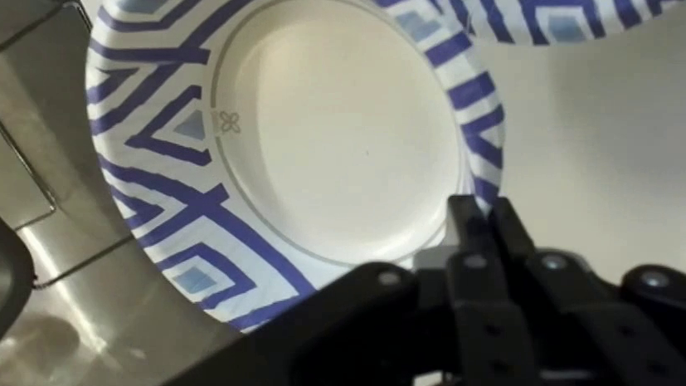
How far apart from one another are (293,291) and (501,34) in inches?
4.83

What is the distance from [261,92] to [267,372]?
14.9 centimetres

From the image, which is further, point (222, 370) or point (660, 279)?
point (660, 279)

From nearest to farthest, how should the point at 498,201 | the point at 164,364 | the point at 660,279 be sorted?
the point at 660,279, the point at 498,201, the point at 164,364

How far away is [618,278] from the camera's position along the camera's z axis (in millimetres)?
315

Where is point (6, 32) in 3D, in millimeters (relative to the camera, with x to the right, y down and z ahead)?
(-811, -387, 1489)

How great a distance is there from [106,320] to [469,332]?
2145 mm

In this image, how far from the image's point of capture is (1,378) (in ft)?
8.88

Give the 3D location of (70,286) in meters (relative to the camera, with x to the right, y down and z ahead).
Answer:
(-0.881, 0.302, 2.013)

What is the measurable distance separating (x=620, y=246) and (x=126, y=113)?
0.24 m

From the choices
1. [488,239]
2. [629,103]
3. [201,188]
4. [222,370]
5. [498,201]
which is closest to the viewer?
[222,370]

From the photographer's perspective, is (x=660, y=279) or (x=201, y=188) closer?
(x=660, y=279)

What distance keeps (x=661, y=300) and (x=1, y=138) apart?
1.90m

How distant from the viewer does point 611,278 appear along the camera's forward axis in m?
0.32

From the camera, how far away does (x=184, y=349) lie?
1.97 metres

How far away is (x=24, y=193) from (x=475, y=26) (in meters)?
1.88

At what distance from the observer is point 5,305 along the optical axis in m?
1.19

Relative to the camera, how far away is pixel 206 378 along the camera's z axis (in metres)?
0.09

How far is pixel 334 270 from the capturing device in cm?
23.7

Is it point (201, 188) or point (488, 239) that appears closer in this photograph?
point (488, 239)

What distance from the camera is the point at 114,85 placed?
206 millimetres

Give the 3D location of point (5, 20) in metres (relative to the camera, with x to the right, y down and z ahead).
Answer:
(-0.803, -0.412, 1.470)

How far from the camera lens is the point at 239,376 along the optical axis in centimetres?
9.4
